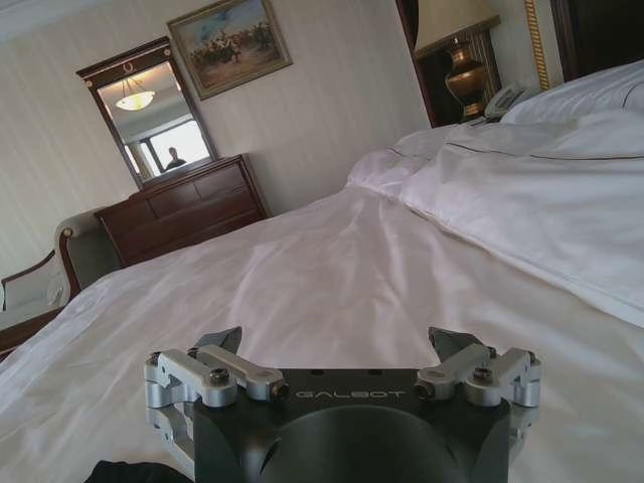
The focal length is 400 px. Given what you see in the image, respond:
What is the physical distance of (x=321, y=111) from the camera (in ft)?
10.515

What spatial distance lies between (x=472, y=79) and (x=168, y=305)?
6.057 ft

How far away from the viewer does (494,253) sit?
0.503 metres

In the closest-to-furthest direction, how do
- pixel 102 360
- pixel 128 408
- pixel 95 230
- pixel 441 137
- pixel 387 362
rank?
1. pixel 387 362
2. pixel 128 408
3. pixel 102 360
4. pixel 441 137
5. pixel 95 230

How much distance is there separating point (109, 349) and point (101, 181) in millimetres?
2901

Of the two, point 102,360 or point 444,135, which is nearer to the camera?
point 102,360

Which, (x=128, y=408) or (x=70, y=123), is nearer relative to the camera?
(x=128, y=408)

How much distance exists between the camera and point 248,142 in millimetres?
3211

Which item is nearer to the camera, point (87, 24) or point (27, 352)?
point (27, 352)

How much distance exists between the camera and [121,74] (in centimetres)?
293.4

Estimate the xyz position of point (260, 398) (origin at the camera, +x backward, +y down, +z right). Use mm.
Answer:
(-126, 50, -19)

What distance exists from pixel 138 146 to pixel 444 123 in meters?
2.450

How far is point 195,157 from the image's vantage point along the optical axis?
3.175 metres

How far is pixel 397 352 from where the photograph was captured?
1.312 feet

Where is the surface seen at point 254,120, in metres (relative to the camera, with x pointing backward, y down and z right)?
(-3.173, -1.002, -0.515)

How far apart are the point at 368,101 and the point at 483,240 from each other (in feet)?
9.659

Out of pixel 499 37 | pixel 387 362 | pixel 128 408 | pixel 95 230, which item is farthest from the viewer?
pixel 95 230

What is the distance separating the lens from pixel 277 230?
3.846ft

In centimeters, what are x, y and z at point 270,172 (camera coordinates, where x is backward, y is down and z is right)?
(-328.9, -59.9, -39.8)

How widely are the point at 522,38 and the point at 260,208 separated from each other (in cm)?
188.2

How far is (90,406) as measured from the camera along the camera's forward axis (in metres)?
0.533

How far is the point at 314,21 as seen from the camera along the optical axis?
3033mm

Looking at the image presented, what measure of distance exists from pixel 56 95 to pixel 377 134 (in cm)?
252.7
